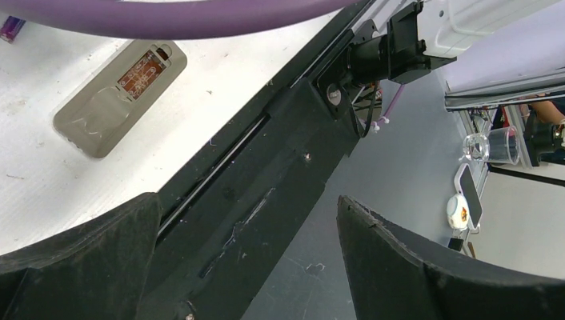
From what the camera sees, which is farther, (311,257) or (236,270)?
(311,257)

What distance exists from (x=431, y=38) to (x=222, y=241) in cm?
32.9

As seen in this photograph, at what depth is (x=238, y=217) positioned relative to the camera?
387 millimetres

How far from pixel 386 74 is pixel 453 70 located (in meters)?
0.383

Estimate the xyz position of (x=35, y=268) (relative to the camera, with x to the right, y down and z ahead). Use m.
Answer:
(-0.050, 0.022, 0.066)

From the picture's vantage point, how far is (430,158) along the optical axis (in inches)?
28.55

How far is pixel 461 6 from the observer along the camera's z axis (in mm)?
366

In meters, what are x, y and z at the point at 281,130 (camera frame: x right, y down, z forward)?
(-0.002, -0.037, 0.440)

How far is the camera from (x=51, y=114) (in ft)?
0.868

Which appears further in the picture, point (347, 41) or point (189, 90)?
point (347, 41)

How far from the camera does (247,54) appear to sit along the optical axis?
0.409 metres

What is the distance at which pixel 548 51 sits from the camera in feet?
2.208

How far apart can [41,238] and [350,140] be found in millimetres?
413

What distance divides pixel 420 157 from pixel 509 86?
24.3cm

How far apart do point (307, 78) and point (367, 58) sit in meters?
0.094

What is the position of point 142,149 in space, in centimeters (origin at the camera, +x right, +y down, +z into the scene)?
(-13.1, -1.0, 31.6)

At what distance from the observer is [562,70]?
2.210ft

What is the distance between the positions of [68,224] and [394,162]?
0.518 metres

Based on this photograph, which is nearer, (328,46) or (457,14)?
(457,14)

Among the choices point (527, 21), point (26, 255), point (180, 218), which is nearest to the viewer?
point (26, 255)

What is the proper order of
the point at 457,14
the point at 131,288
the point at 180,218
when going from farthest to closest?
the point at 457,14
the point at 180,218
the point at 131,288

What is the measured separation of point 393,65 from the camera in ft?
1.509

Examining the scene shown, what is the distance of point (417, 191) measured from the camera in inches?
26.83
